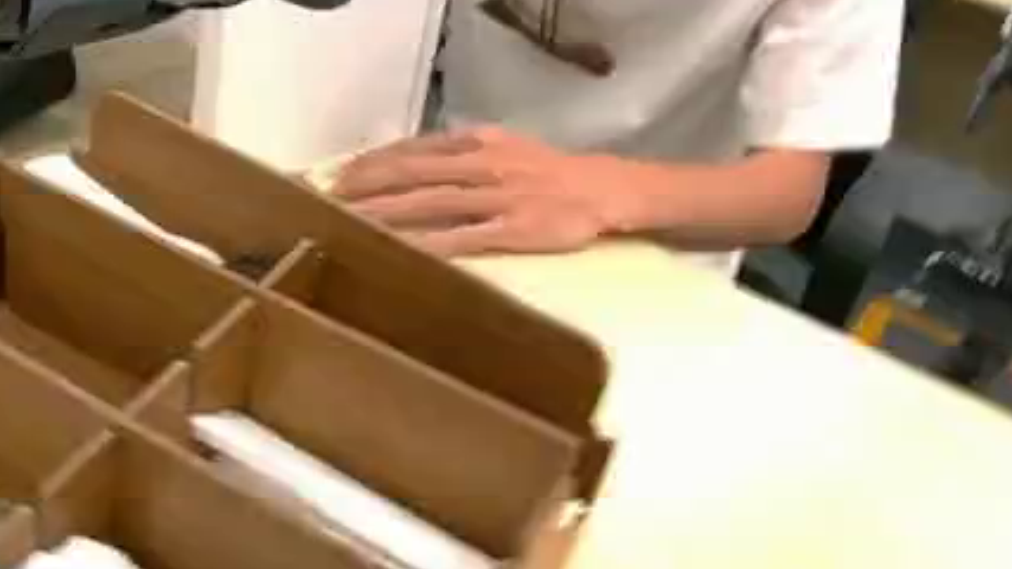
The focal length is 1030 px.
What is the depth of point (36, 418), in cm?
26.9
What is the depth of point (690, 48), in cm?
83.1
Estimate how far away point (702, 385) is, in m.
0.544
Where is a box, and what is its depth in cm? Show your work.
Position in the image: (53, 330)
Opposite edges: (133, 557), (315, 190)
Apparent size = √((315 - 133)² + (557 - 190)²) = 410 px
Actual size ≈ 11.6 cm
Depth = focal length · actual size / apparent size = 1030 · 11.6 / 410 = 29.1 cm
